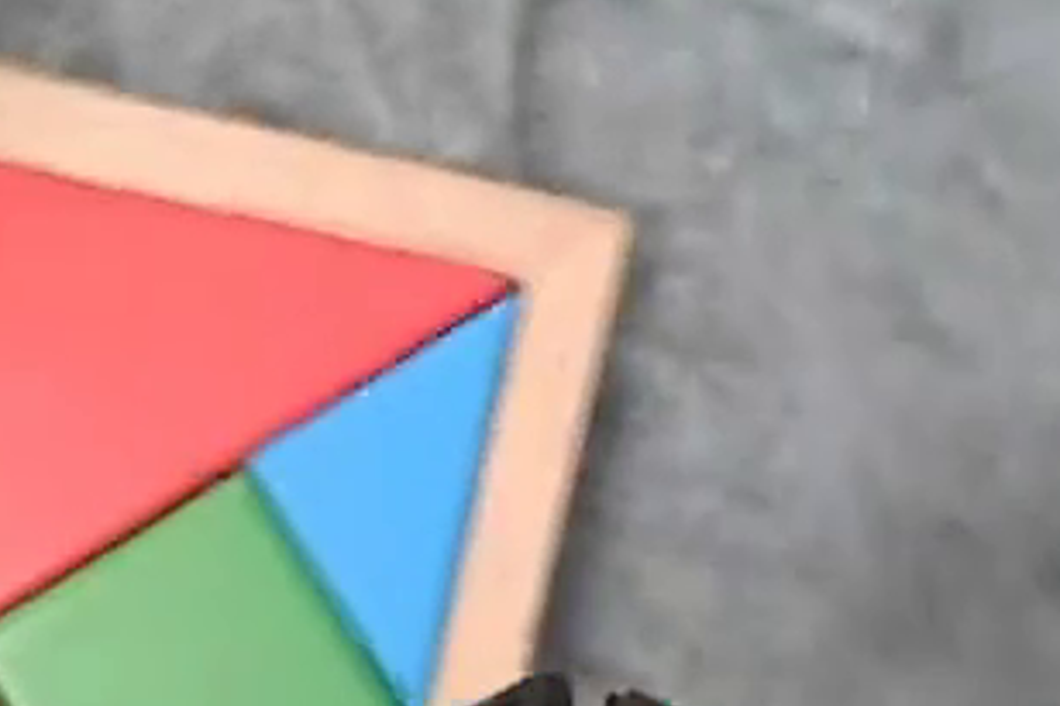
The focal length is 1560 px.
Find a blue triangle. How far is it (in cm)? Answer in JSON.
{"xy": [369, 487], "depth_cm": 17.6}
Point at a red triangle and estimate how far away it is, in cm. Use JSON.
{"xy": [32, 356], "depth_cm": 17.3}
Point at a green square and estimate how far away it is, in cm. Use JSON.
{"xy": [194, 693], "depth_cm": 17.4}
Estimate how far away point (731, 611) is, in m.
0.184
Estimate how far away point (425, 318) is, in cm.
17.4
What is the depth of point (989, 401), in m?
0.183
